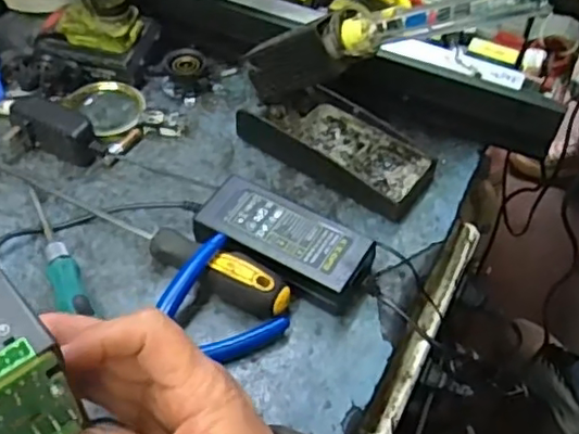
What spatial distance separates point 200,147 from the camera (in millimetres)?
591

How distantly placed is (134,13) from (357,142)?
0.235m

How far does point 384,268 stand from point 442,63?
0.192 meters

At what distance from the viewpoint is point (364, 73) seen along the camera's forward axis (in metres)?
0.595

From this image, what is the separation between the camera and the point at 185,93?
625mm

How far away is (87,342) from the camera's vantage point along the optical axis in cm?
30.3

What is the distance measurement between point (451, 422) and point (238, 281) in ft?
3.213

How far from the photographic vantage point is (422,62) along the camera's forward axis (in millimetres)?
574

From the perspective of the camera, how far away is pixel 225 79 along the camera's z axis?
25.46 inches

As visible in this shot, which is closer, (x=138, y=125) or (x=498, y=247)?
(x=138, y=125)

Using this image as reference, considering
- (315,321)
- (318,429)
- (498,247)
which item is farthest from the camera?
(498,247)

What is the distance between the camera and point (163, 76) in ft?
2.083

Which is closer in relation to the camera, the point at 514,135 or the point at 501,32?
the point at 514,135

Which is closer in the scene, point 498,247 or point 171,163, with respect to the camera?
point 171,163

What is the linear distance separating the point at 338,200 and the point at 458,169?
11.4 centimetres

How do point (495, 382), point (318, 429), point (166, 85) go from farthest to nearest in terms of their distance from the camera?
point (495, 382) > point (166, 85) > point (318, 429)

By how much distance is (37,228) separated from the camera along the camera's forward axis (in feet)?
1.713

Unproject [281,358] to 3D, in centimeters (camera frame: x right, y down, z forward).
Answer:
(-0.5, 9.8, 46.3)

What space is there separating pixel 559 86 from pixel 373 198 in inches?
9.24

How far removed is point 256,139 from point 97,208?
14.7cm

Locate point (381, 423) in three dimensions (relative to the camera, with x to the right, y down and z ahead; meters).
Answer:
(0.065, 0.145, 0.470)

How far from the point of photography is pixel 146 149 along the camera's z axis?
1.909 ft

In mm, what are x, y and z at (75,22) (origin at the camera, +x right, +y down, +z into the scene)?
(-193, -176, 607)
